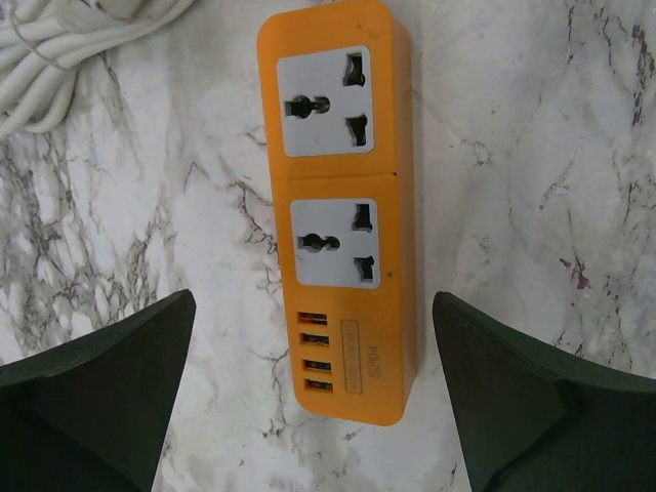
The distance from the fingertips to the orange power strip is 8 cm.
